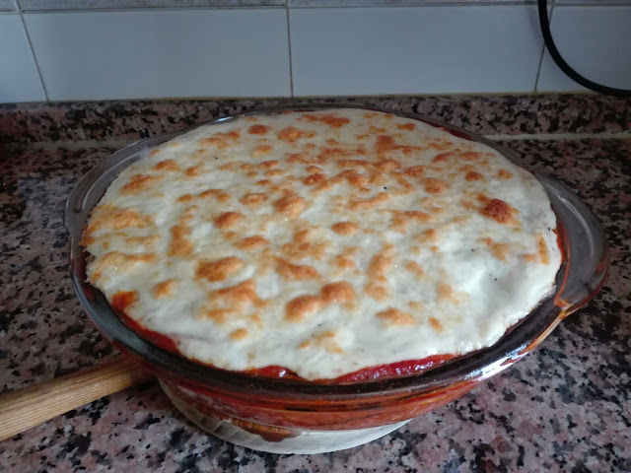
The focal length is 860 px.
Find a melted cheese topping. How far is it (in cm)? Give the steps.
Pixel: (323, 243)
Opposite edges: (83, 239), (556, 243)
Apparent size = sqrt((556 - 83)^2 + (243 - 239)^2) = 473 px
True size ≈ 25.3 cm
Distance from the camera = focal length * true size / apparent size = 860 * 25.3 / 473 = 46.0 cm
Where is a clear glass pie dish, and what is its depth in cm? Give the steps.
Pixel: (332, 404)
Opposite edges: (123, 353), (596, 290)
Apparent size = sqrt((596 - 123)^2 + (353 - 290)^2) = 477 px
True size ≈ 23.3 cm
Distance from the camera = focal length * true size / apparent size = 860 * 23.3 / 477 = 42.0 cm
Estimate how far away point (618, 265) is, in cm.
58.4
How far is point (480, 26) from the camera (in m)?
0.668
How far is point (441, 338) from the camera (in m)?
0.408
